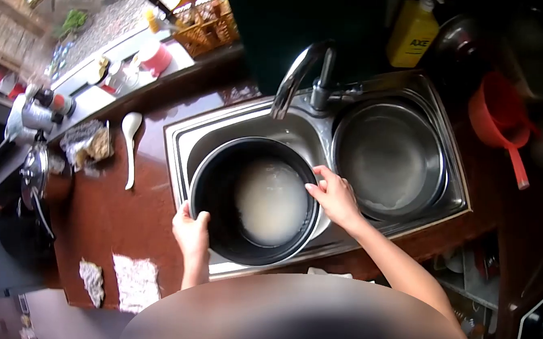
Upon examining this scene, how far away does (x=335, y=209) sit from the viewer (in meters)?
0.385

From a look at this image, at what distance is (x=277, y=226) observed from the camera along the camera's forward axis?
20.35 inches

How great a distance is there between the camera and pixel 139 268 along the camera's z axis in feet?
1.908

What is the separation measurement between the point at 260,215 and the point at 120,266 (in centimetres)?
45.8

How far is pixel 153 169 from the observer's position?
63.8cm

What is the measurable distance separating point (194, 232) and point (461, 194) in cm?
67.2

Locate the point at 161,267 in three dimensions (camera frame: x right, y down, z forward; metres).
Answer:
(-0.296, 0.260, 0.586)

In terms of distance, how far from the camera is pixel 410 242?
1.738ft

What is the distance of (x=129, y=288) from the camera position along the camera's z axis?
0.577m

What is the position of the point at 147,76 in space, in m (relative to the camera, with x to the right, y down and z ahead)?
(-0.339, -0.261, 0.590)

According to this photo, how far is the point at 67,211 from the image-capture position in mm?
653

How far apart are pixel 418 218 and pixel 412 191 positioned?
10.9cm

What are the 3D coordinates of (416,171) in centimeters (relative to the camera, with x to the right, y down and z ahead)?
(42.8, 0.0, 64.8)

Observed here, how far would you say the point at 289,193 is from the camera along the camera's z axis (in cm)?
51.8

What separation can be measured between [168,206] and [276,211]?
293 millimetres

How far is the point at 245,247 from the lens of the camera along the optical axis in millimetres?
527
